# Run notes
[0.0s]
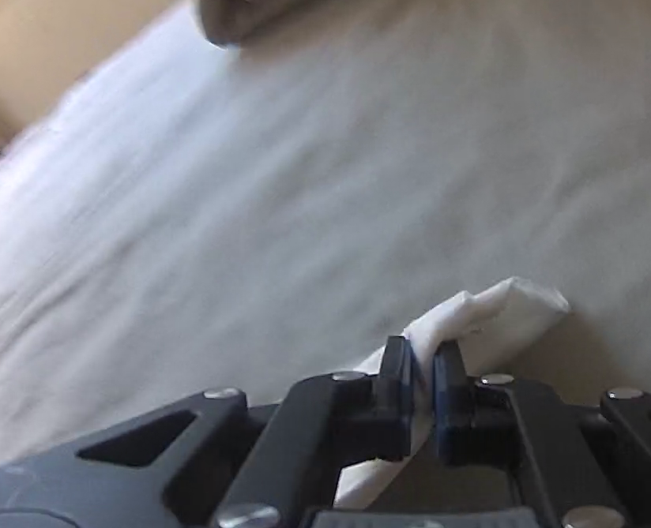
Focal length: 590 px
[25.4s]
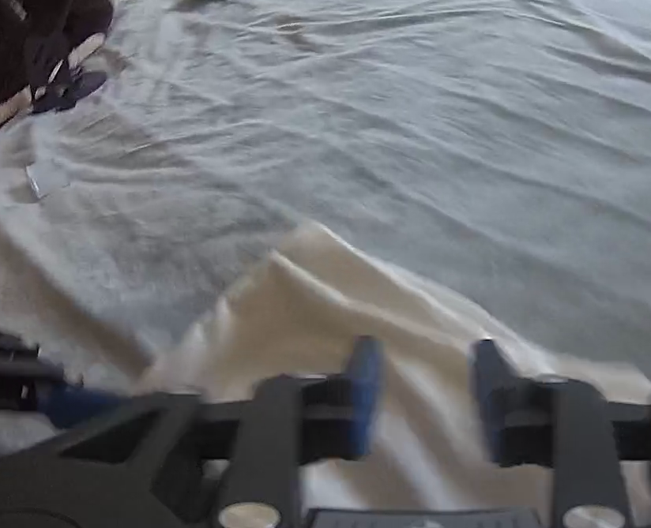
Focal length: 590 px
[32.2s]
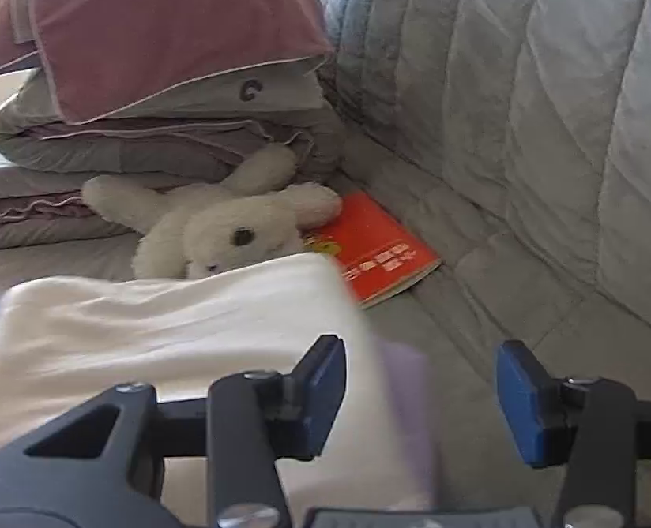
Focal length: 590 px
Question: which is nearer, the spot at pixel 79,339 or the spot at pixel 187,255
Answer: The spot at pixel 79,339.

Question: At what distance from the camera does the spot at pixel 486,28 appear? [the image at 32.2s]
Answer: Around 0.540 m.

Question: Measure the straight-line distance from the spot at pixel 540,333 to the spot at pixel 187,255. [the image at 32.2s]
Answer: Around 0.358 m.

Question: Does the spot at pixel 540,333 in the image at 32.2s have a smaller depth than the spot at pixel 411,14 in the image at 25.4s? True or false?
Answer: True.

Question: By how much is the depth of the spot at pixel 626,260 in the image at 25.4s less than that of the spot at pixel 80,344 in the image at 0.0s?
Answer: 0.177 m.

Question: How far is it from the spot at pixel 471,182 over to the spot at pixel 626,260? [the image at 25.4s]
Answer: Around 0.105 m.

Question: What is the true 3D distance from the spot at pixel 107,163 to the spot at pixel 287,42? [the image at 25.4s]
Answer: Around 0.235 m.

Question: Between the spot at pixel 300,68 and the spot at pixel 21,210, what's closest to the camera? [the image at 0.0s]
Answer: The spot at pixel 300,68.

